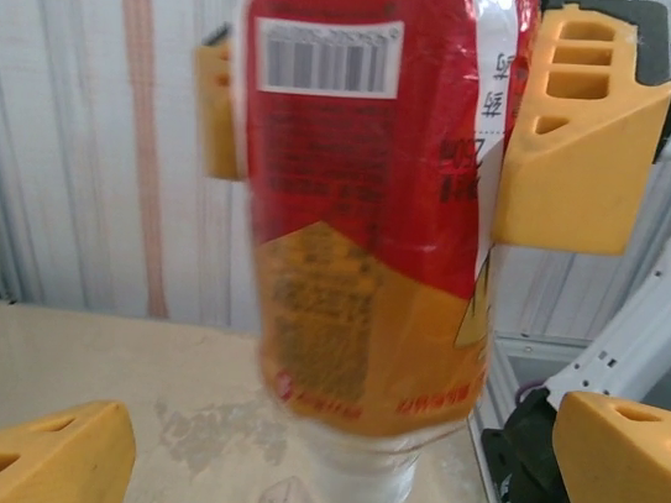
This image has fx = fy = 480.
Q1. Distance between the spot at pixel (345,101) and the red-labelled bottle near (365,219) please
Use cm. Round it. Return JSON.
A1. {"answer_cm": 2}

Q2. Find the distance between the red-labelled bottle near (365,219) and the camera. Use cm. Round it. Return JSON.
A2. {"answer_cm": 8}

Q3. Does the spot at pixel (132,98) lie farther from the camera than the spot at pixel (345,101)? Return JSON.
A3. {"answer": true}

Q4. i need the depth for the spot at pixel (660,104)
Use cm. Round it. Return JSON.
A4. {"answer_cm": 8}

